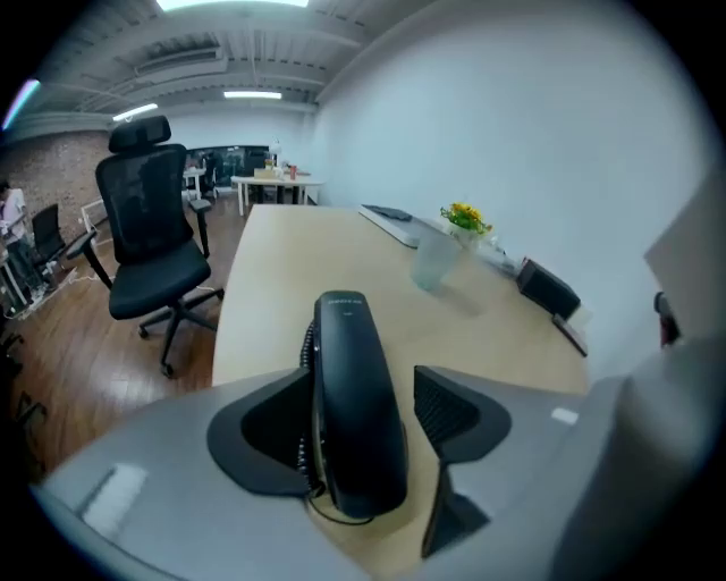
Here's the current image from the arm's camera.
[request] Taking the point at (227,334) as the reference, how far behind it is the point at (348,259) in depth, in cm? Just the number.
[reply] 19.7
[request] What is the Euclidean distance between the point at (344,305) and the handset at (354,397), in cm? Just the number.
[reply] 7.9
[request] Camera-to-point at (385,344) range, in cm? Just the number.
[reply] 20.3
